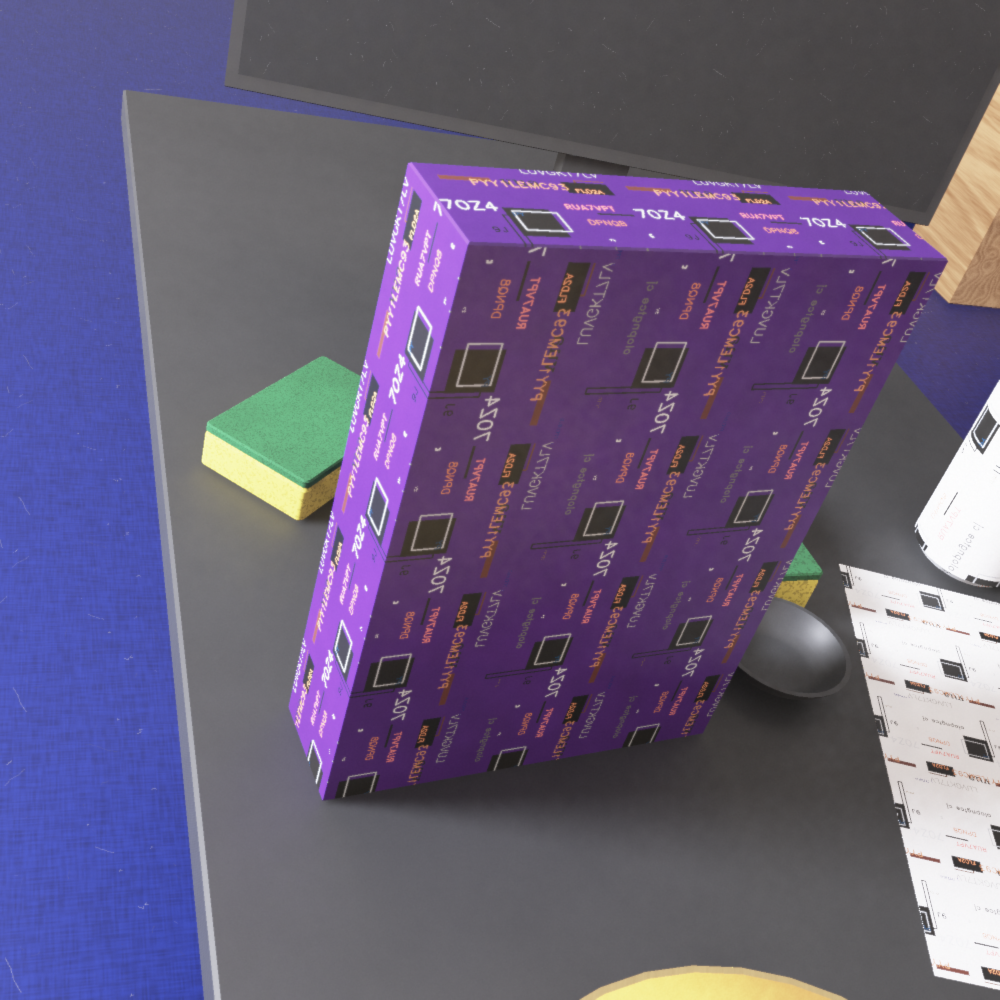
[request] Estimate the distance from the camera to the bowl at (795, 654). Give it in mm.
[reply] Approximately 725 mm
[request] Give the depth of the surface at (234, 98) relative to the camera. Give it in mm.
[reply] Approximately 2679 mm
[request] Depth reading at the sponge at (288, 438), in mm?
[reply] Approximately 721 mm
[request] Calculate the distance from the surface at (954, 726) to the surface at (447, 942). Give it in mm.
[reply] Approximately 344 mm
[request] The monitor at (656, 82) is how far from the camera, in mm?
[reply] Approximately 979 mm
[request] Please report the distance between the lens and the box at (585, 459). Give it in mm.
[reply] Approximately 487 mm
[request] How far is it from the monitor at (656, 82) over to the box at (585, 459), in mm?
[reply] Approximately 588 mm
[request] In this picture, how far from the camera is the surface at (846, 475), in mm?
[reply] Approximately 904 mm
